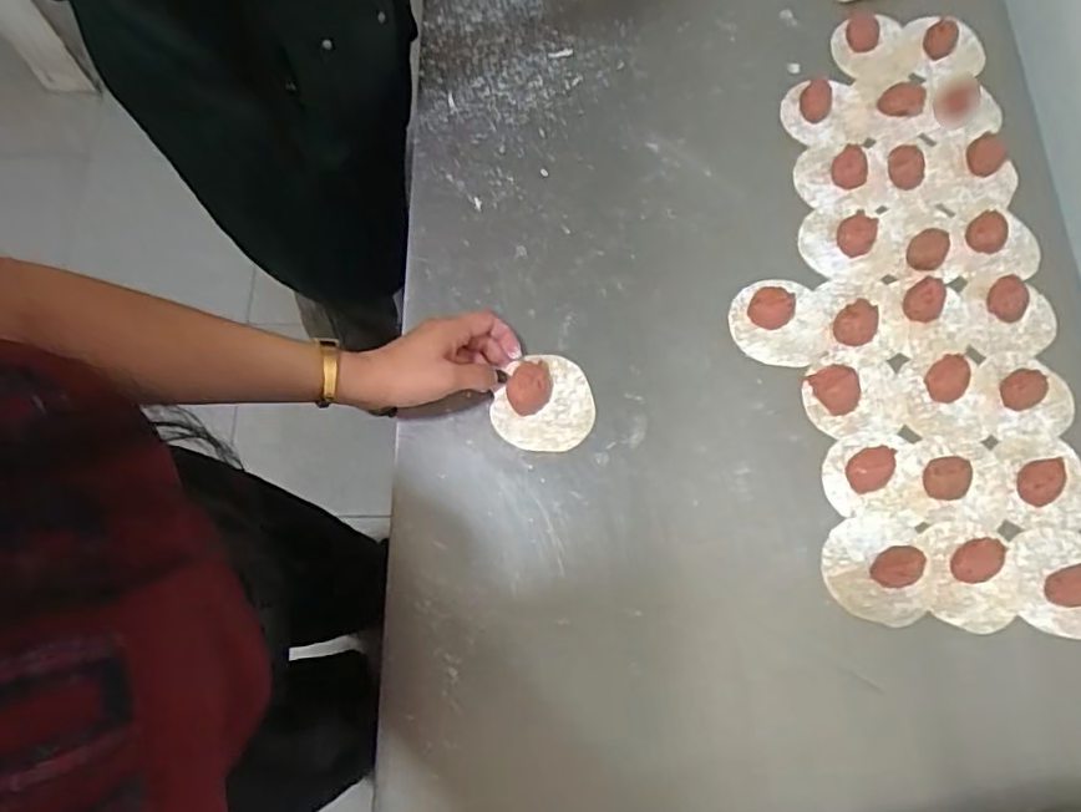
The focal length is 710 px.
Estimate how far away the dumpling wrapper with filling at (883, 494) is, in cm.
57.3
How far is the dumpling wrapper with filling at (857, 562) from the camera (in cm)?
54.9
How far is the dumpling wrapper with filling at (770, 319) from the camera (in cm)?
61.6
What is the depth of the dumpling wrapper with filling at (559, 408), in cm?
58.2
